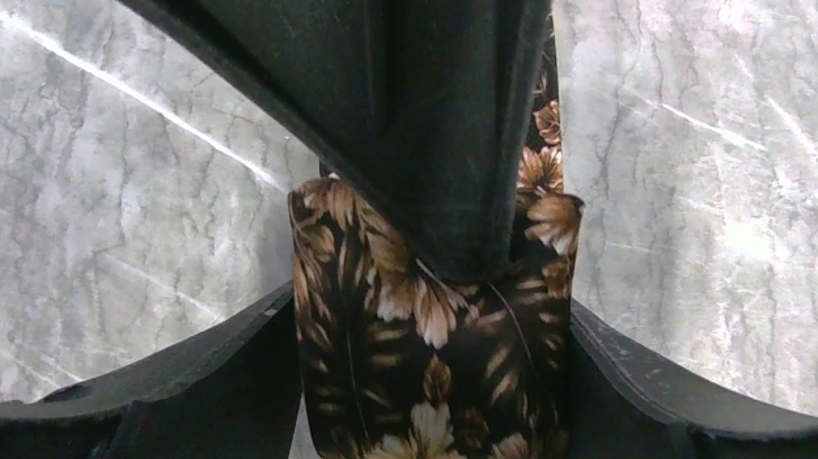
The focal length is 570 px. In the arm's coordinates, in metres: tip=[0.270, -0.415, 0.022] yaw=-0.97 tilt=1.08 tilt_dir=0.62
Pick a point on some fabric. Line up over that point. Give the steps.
Fabric: at (432, 356)
Spot straight below the gripper: (425, 294)
Offset right in the image ≈ 0.004 m
Offset up in the image ≈ -0.015 m
Image right, in the arm's axes = (cos(yaw), sin(yaw)) = (cos(-0.97), sin(-0.97)) = (0.565, -0.825)
Image up, in the arm's axes = (-sin(yaw), cos(yaw)) = (0.825, 0.565)
Move = offset right × image right + offset up × image up = 0.004 × (0.565, -0.825) + (-0.015) × (0.825, 0.565) = (-0.010, -0.012) m
New position = tip + move = (0.270, -0.415) + (-0.010, -0.012) = (0.260, -0.427) m
Distance to move = √((-0.010)² + (-0.012)²) = 0.016 m
Lined up before moving (within 0.02 m)? 0.016 < 0.02, so yes
